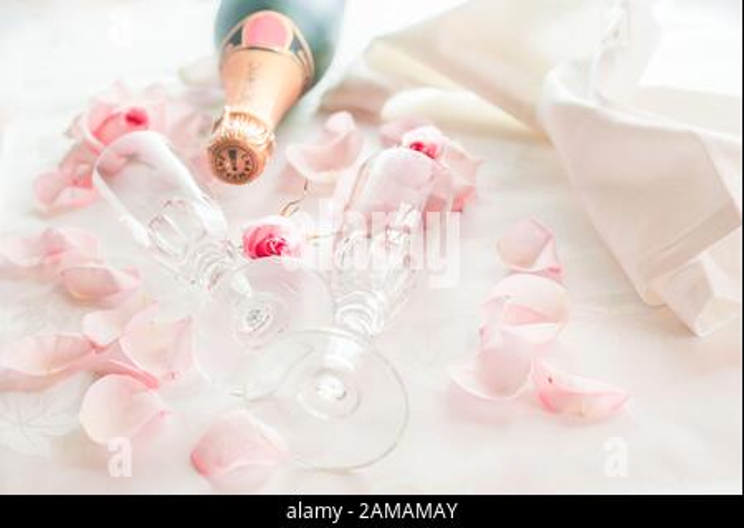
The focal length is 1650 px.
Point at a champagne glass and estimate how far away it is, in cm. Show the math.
Position in the image: (346, 358)
Endpoints: (310, 464), (405, 149)
Span in the image = sqrt((405 - 310)**2 + (464 - 149)**2) = 329 px
True span ~ 14.7 cm
Distance from the camera = focal length * true span / span in the image = 1650 * 14.7 / 329 = 73.7 cm
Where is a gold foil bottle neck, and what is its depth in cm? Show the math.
Position in the image: (257, 93)
Endpoints: (230, 182), (280, 14)
Span in the image = sqrt((280 - 230)**2 + (182 - 14)**2) = 175 px
True span ~ 9.6 cm
Distance from the camera = focal length * true span / span in the image = 1650 * 9.6 / 175 = 90.5 cm
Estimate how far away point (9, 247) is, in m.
0.84
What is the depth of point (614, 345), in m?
0.78
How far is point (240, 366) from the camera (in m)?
0.76
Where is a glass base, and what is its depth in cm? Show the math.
Position in the image: (329, 399)
Endpoints: (257, 361), (400, 436)
Span in the image = sqrt((400 - 257)**2 + (436 - 361)**2) = 161 px
True span ~ 7.2 cm
Distance from the camera = focal length * true span / span in the image = 1650 * 7.2 / 161 = 73.8 cm
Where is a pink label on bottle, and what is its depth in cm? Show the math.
Position in the image: (268, 30)
Endpoints: (243, 28), (291, 33)
Span in the image = sqrt((291 - 243)**2 + (33 - 28)**2) = 48 px
True span ~ 2.7 cm
Distance from the camera = focal length * true span / span in the image = 1650 * 2.7 / 48 = 92.8 cm
